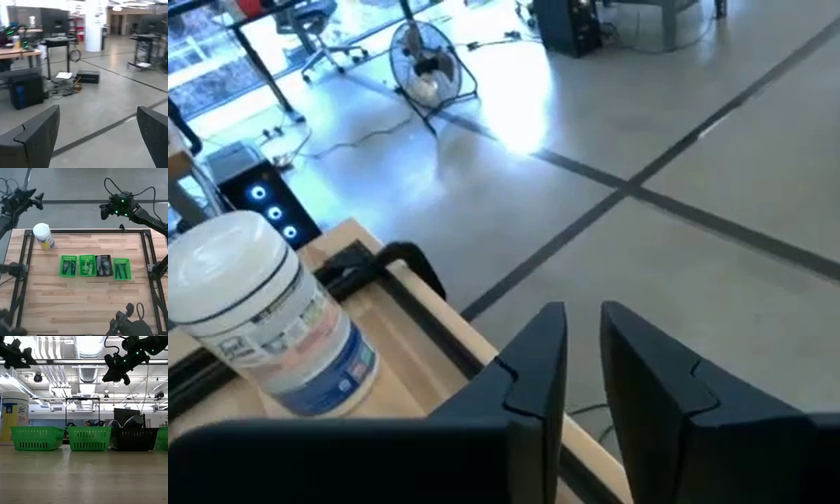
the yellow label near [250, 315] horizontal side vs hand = left
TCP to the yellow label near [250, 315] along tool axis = 0.236 meters
